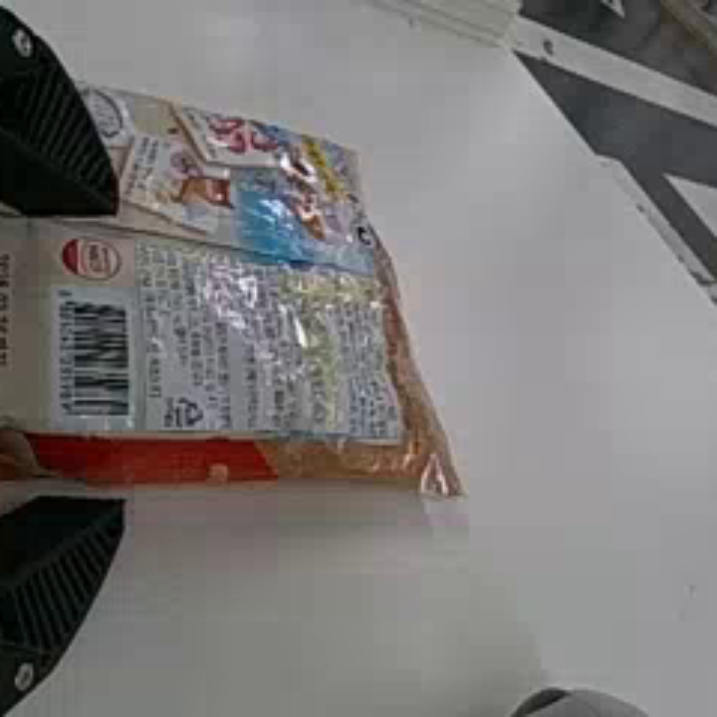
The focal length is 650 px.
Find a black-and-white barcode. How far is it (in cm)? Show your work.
Position in the image: (94, 357)
Edge pixels: (58, 359), (129, 359)
Apparent size = 129 − 58 = 71 px
True size ≈ 1.8 cm
Depth = focal length × true size ÷ apparent size = 650 × 1.8 ÷ 71 = 16.5 cm
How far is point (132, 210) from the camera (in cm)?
19.6
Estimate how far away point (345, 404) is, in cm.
20.6
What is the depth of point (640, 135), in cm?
335.6
